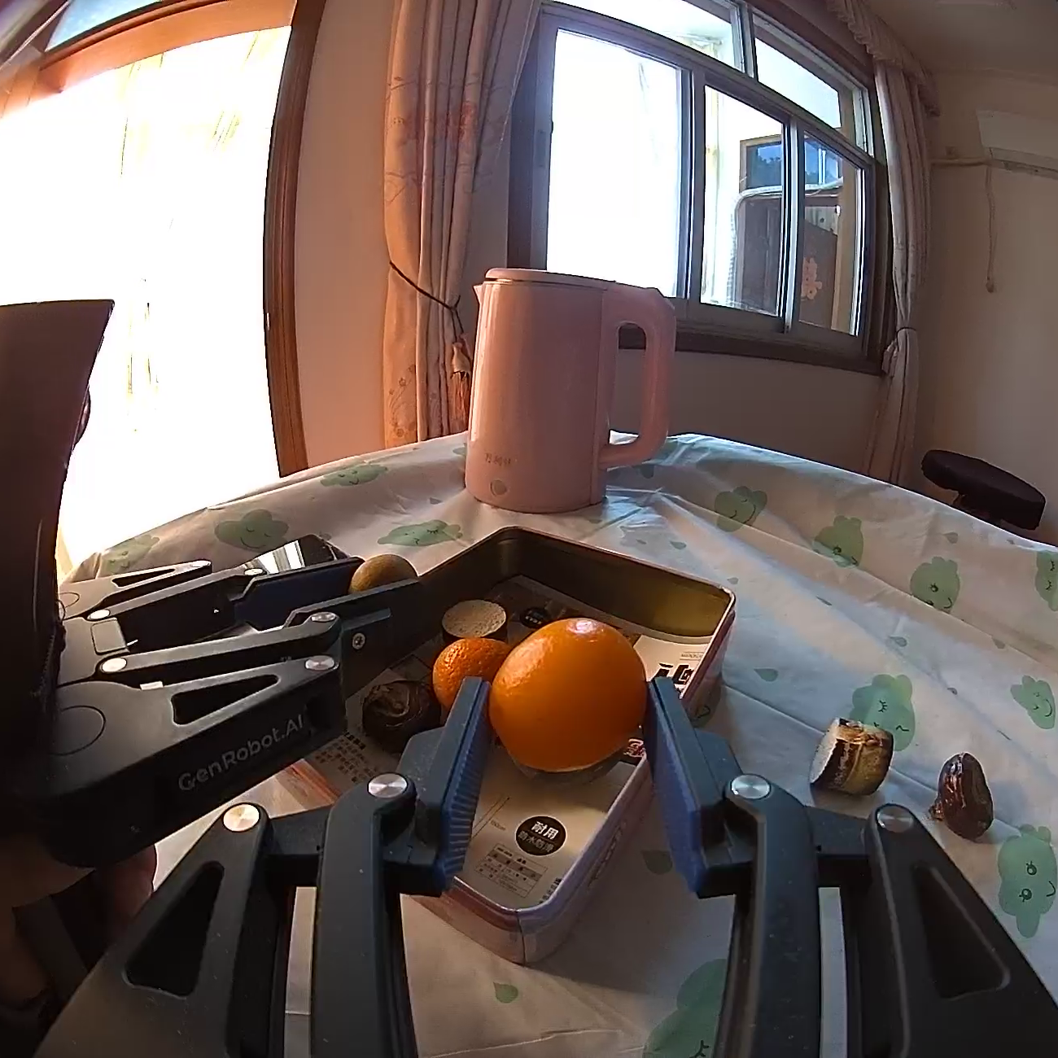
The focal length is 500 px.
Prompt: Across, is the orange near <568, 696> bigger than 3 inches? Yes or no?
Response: no

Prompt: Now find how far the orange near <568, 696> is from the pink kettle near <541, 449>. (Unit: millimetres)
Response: Approximately 345 millimetres.

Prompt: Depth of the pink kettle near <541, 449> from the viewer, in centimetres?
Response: Roughly 42.8 centimetres.

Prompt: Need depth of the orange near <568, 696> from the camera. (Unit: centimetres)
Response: 10.7 centimetres from the camera.

